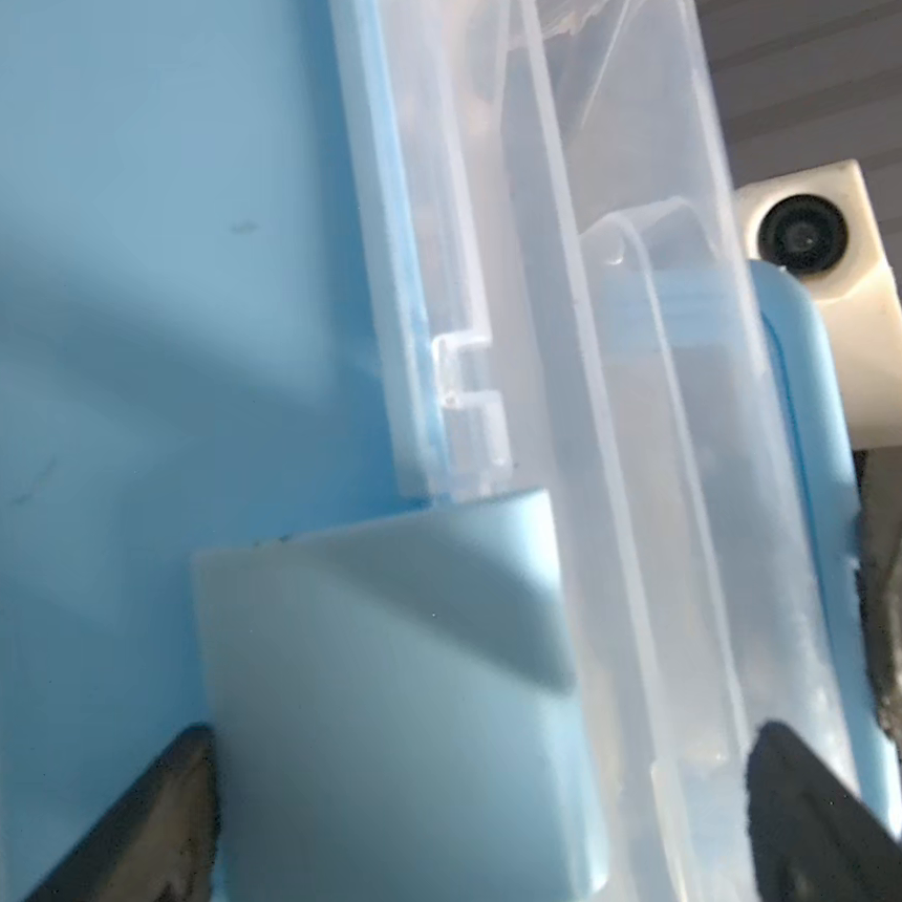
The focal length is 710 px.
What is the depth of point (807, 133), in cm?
65.4
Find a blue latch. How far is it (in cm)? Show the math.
Pixel: (392, 734)
Opposite edges: (218, 764), (579, 698)
Size in pixels = sqrt((579 - 218)**2 + (764 - 698)**2) = 367 px
Actual size ~ 4.5 cm
Distance from the camera = focal length * actual size / size in pixels = 710 * 4.5 / 367 = 8.7 cm
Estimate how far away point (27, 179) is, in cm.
10.3
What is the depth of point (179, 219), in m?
0.10
